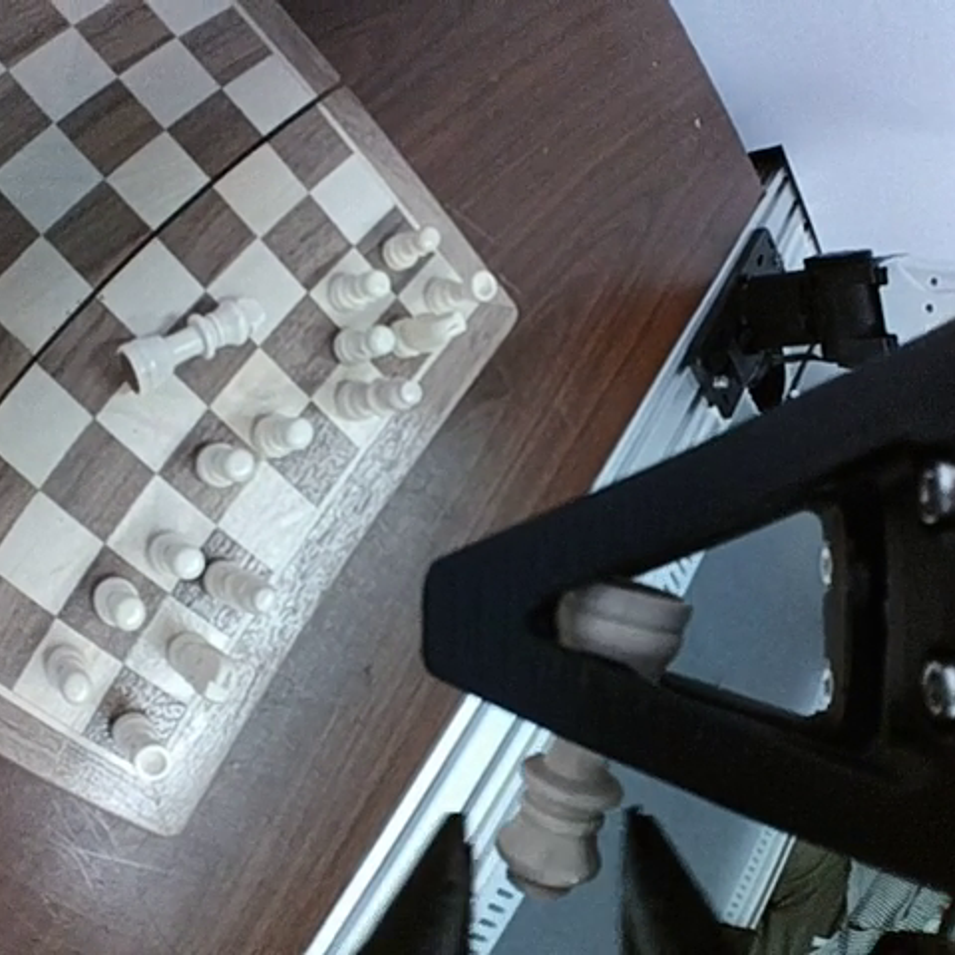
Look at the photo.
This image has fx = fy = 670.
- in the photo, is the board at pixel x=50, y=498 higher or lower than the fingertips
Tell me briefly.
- The board at pixel x=50, y=498 is higher in the photo.
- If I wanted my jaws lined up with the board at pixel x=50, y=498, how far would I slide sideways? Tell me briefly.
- Approximately 16.3 centimeters left.
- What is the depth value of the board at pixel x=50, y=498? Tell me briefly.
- It's about 17.8 centimeters away.
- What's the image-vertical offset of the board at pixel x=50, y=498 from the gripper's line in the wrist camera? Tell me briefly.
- Target offset 1.3 centimeters up.
